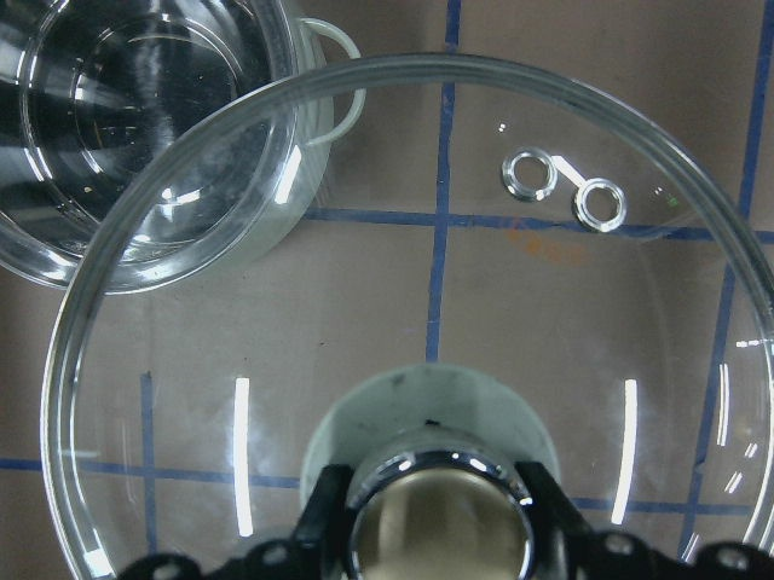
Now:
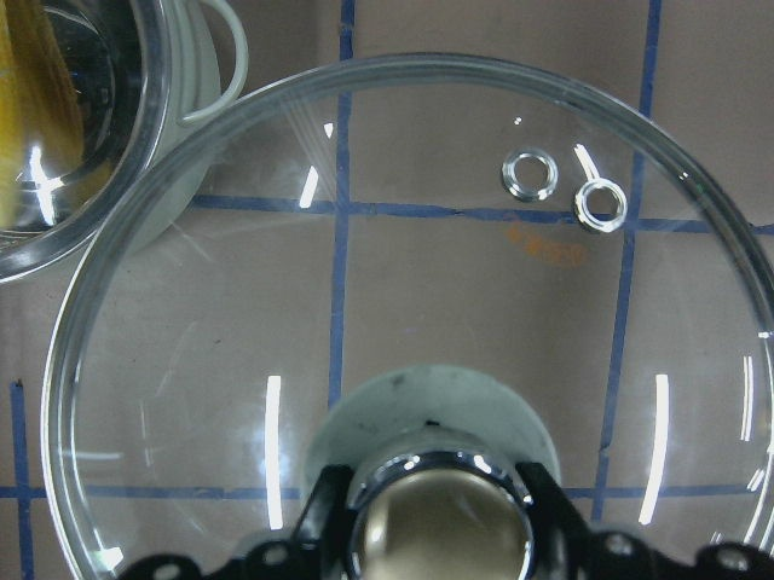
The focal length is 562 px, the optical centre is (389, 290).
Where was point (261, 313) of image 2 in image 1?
[363, 318]
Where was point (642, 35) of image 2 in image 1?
[754, 44]
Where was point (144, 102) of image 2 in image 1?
[273, 131]
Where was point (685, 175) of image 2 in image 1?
moved
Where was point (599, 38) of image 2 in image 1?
[707, 48]
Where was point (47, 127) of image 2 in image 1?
hidden
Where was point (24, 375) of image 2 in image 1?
[153, 368]
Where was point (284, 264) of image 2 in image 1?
[385, 272]
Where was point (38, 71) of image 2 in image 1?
[174, 99]
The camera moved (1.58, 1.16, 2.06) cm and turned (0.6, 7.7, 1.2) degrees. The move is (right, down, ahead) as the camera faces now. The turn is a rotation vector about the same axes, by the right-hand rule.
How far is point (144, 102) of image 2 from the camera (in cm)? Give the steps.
Match in image 1: (273, 131)
Lens distortion: small
Without the rotation = (273, 131) rotated by (-0.6, -7.7, -1.2) degrees = (189, 135)
Disparity in x = 189 − 144 = 45 px
Pixels from centre = 189 − 389 = -200 px
Depth = (focal length × move right − pixels from centre × move ahead) / disparity = (562 × 1.58 − (-200) × 2.06) / 45 = (887.96 − (-412)) / 45 = 1299.96 / 45 = 28.9 cm
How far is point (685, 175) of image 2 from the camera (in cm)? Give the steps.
Match in image 1: it moved, so can't triangulate
Estimated depth ≈ 17.5 cm
